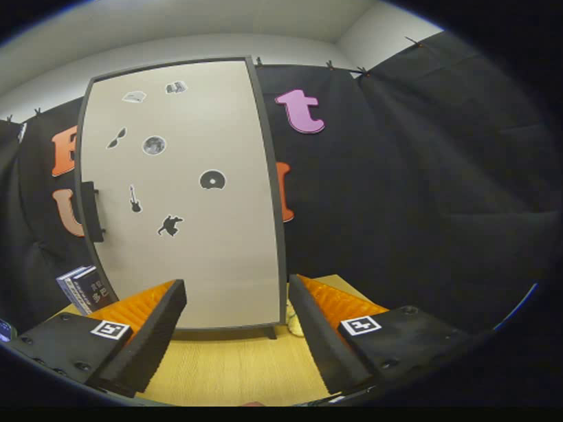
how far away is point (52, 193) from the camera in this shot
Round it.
Estimated at 69 centimeters.
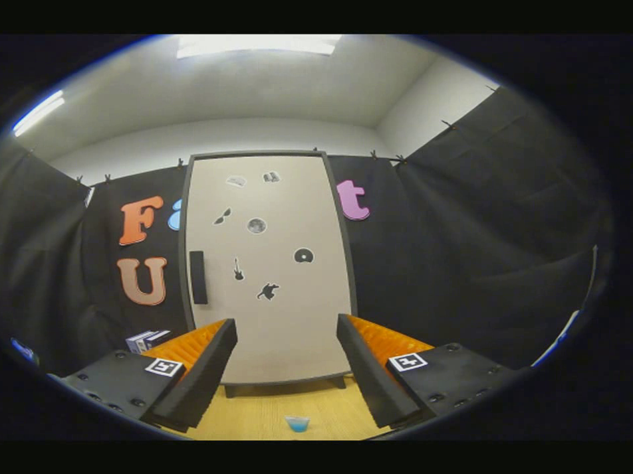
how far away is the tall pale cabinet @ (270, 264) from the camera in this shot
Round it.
Estimated at 41 centimeters.
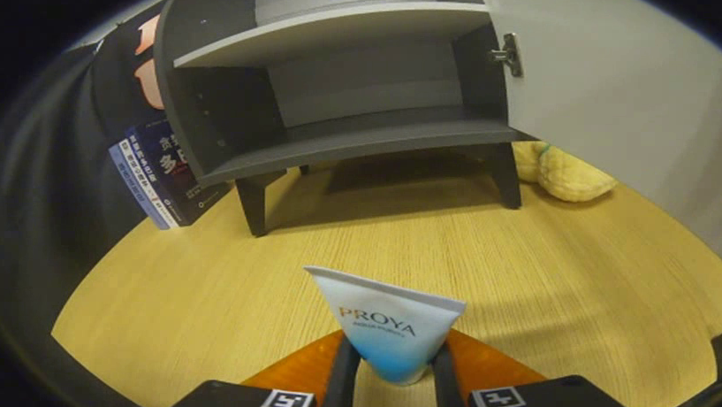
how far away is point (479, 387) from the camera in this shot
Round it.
Estimated at 7 centimeters.
